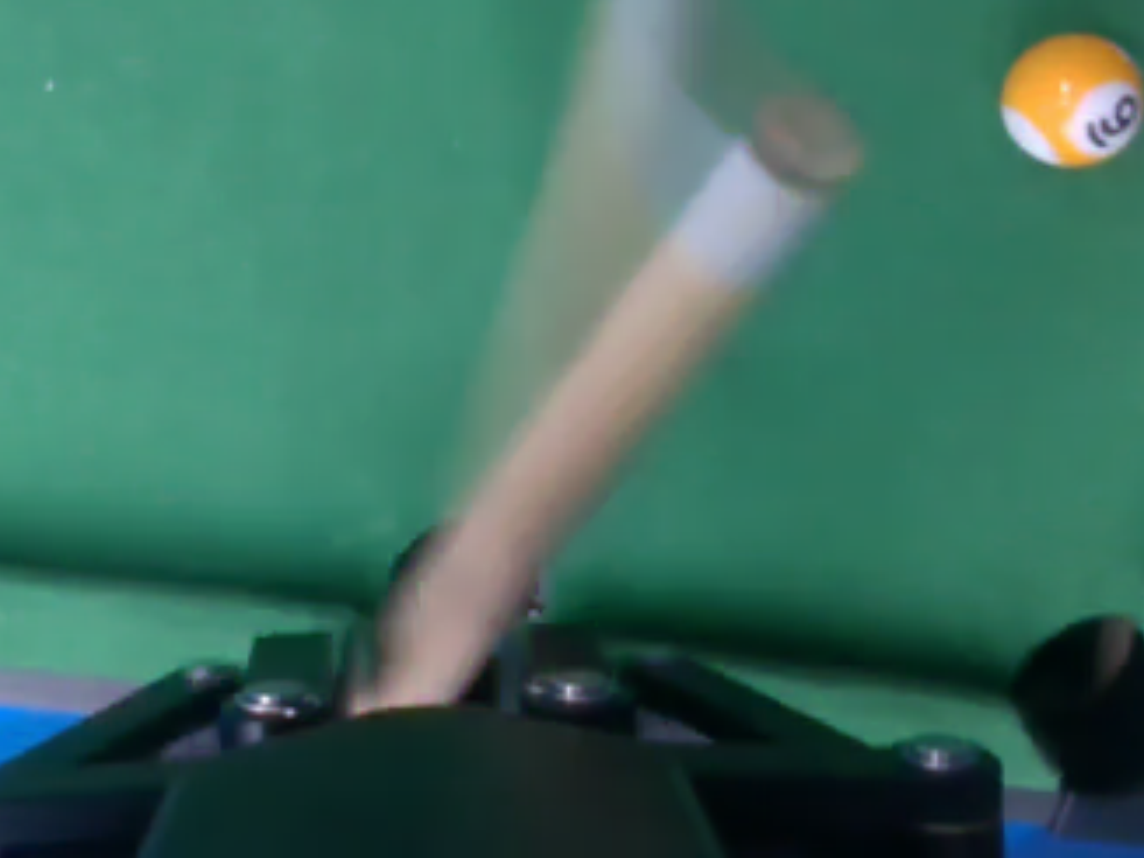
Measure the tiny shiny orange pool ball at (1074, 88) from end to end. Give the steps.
Real size ≈ 2.5 cm
Opposite edges: (1074, 36), (1074, 166)
Size in pixels = 166 − 36 = 130 px
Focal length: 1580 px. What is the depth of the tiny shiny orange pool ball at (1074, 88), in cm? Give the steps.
Depth = focal length × real size / size in pixels = 1580 × 2.5 / 130 = 30.4 cm
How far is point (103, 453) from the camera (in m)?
0.324
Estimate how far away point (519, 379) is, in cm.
32.8
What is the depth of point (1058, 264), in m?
0.331
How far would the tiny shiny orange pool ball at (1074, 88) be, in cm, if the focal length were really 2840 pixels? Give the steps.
Depth = focal length × real size / size in pixels = 2840 × 2.5 / 130 = 54.6 cm
